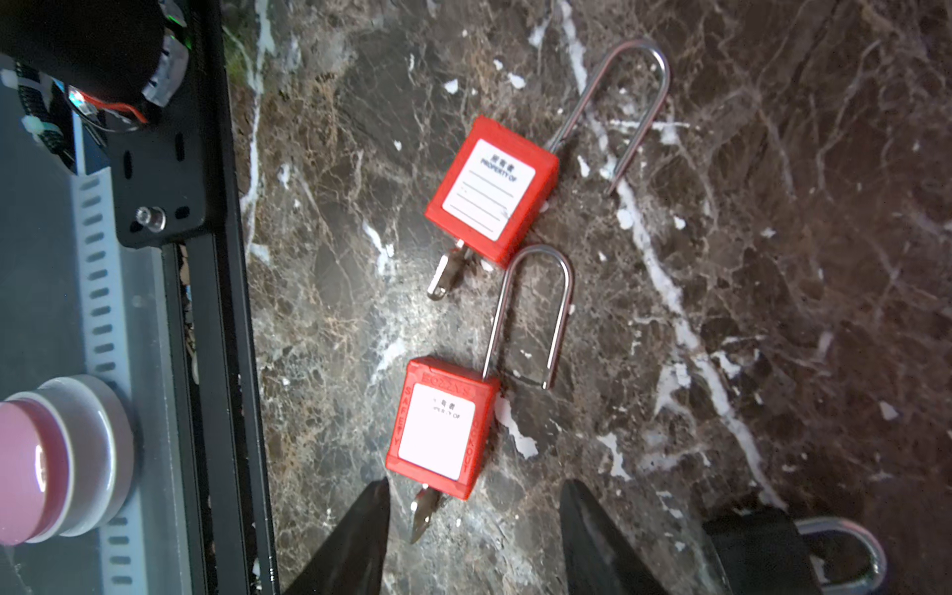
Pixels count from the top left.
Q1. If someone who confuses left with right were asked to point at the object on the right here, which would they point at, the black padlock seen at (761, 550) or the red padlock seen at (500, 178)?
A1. the red padlock

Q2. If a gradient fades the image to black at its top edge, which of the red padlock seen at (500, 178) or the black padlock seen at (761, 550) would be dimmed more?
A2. the red padlock

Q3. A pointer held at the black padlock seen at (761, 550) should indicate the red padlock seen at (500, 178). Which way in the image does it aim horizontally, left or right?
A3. left

